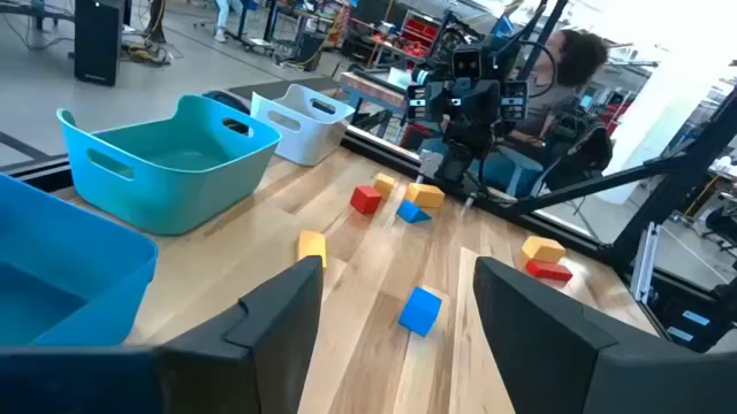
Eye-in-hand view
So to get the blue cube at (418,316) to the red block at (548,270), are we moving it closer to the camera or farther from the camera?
farther
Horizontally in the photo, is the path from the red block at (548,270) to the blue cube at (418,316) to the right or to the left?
left
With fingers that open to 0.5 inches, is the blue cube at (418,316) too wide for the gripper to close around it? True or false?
true
